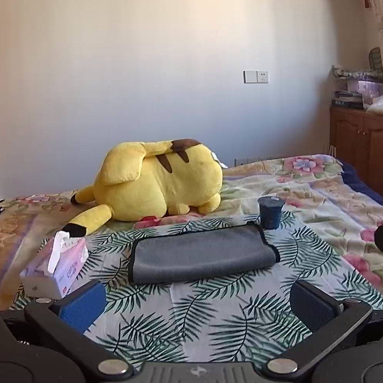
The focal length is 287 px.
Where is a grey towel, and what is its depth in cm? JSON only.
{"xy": [200, 252], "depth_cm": 58.7}
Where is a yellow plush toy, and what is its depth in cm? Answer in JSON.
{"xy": [154, 180], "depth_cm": 80.3}
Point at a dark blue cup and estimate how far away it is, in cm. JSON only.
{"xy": [269, 212], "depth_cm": 67.2}
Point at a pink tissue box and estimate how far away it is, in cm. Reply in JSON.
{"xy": [60, 268], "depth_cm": 47.9}
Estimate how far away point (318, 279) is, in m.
0.496
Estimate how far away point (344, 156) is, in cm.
179.3
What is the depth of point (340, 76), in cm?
166.3
